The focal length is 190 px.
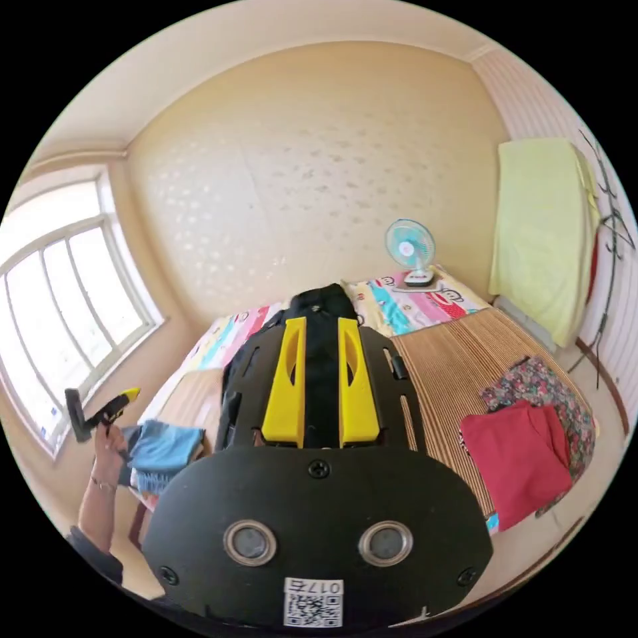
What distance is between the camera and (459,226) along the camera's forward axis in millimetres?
1166

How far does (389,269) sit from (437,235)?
1.650 ft

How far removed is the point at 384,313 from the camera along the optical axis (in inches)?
42.23

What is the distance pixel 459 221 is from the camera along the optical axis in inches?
45.24

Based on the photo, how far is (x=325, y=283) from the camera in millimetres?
1531

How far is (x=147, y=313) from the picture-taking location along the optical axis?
141.7cm

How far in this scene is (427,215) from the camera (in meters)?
1.18

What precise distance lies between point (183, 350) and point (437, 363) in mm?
2135

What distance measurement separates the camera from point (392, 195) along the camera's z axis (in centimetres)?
115.2

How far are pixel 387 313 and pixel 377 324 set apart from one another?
0.11 metres

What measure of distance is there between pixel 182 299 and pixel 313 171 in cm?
174.2

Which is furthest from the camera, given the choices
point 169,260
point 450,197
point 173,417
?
point 169,260

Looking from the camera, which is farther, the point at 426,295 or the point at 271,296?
the point at 271,296

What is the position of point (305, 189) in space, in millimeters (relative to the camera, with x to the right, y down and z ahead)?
(-99, -945, 1180)

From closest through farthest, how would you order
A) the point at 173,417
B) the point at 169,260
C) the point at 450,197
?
the point at 173,417 < the point at 450,197 < the point at 169,260

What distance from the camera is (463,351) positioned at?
0.66 meters

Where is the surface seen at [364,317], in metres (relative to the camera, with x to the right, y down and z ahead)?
(0.269, -0.013, 1.094)

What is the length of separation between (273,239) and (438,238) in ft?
4.31

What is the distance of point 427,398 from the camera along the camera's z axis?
0.56 metres

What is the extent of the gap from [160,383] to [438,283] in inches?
96.08

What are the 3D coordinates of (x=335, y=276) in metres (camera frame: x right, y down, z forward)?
(0.131, -0.348, 1.504)

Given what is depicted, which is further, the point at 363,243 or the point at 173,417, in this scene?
the point at 363,243

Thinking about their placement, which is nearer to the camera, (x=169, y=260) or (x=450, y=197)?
(x=450, y=197)
